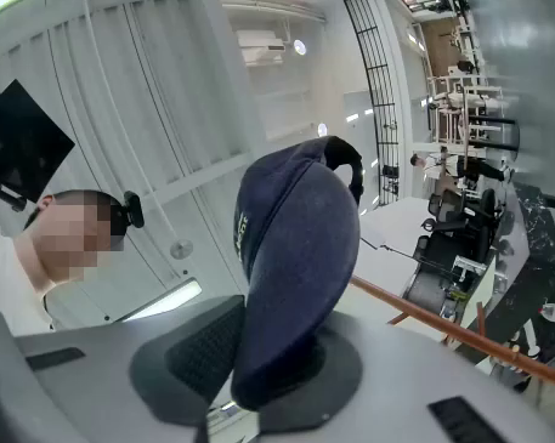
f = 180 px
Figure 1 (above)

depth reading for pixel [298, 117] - 5.40 m
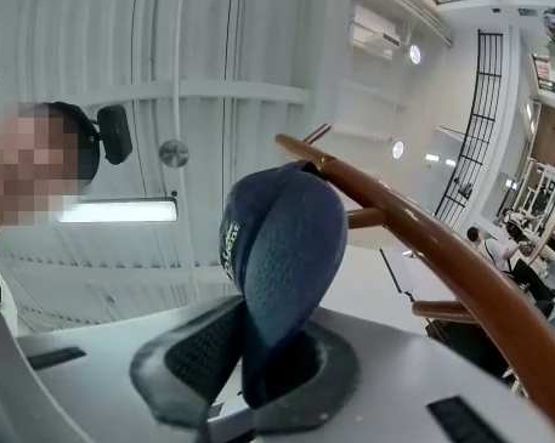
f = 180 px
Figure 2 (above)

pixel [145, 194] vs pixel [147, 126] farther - Pixel [145, 194]
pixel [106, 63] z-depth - 0.72 m
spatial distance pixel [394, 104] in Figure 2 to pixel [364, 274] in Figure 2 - 5.09 m
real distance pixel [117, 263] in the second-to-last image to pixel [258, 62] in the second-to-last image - 5.27 m
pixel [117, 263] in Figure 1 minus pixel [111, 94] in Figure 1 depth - 0.52 m
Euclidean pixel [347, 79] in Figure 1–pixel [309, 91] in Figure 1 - 1.37 m
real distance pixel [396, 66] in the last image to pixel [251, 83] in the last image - 5.37 m
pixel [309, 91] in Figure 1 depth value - 5.21 m
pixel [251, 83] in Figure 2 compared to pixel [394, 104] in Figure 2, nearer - Pixel [251, 83] in Figure 2
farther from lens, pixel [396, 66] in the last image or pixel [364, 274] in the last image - Pixel [396, 66] in the last image
